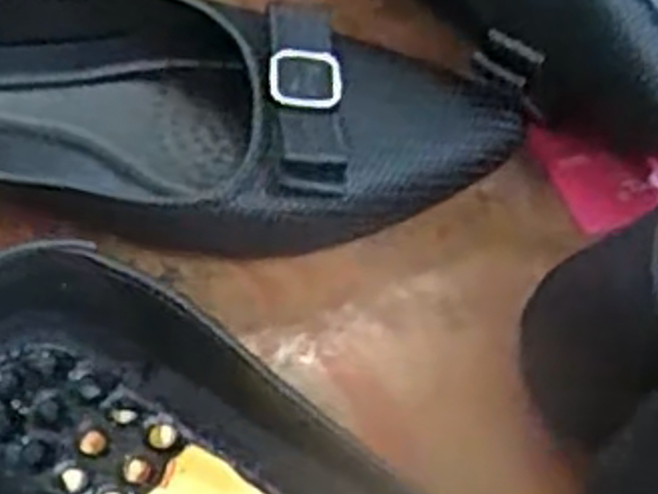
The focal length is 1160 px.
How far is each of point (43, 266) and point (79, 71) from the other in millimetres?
116

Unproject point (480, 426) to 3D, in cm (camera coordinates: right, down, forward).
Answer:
(4.1, 4.9, 32.5)

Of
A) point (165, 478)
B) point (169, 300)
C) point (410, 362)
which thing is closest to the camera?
point (169, 300)

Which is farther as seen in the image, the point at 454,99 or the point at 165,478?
the point at 454,99

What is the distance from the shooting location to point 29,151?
13.88 inches

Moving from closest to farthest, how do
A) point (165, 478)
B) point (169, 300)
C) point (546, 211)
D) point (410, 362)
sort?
1. point (169, 300)
2. point (165, 478)
3. point (410, 362)
4. point (546, 211)

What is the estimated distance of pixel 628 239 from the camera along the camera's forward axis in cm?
30.7

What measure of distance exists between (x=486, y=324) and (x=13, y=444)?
13.8cm

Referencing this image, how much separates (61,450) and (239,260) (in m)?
0.080

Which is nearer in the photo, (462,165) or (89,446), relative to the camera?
(89,446)

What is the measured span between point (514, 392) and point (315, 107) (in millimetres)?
97

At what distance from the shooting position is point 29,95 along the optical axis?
35.9 centimetres

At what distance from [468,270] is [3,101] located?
15.4 cm

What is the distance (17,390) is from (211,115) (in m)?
0.112

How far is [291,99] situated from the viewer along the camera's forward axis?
1.056 feet

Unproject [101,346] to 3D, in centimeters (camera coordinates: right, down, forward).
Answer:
(-6.2, 2.7, 31.2)

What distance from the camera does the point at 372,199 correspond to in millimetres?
331

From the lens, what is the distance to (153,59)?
373 mm

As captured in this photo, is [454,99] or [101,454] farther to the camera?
[454,99]

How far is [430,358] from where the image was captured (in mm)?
336

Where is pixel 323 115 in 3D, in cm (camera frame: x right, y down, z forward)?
(-0.1, -3.6, 32.0)

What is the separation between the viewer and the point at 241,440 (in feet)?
1.001

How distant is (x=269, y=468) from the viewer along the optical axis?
302 millimetres
